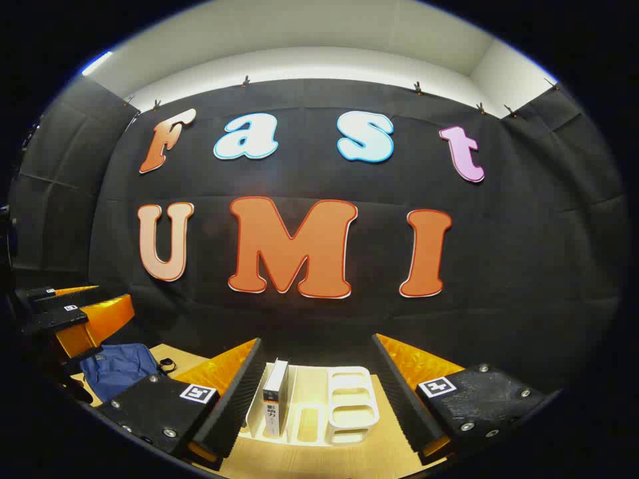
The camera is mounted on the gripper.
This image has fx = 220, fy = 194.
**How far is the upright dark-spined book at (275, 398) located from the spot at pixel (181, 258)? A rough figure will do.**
Roughly 55 centimetres in a straight line.

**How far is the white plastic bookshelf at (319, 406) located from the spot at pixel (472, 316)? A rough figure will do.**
Roughly 64 centimetres in a straight line.

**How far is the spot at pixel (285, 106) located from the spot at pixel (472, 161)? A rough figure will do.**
Roughly 77 centimetres in a straight line.

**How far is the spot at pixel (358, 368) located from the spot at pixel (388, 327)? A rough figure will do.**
Roughly 20 centimetres in a straight line.

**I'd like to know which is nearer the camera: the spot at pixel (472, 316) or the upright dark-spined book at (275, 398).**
Looks like the upright dark-spined book at (275, 398).

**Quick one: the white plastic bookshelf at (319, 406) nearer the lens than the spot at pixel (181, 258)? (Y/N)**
Y

